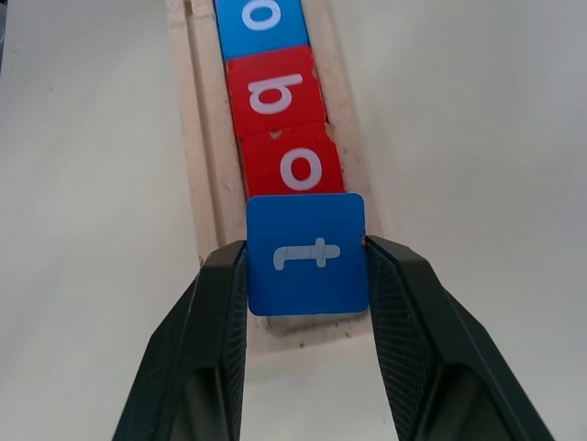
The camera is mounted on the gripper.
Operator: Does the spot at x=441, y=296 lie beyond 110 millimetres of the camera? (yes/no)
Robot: no
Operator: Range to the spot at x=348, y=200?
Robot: 98 millimetres
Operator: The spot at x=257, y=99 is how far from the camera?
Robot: 127 millimetres
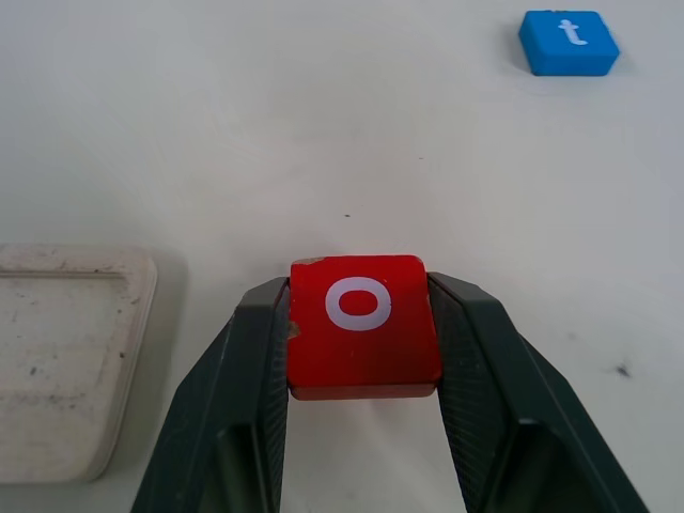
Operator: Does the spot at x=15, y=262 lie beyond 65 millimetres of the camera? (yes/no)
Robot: yes
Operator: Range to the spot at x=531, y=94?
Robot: 159 millimetres
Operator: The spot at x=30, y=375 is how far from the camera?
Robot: 110 millimetres
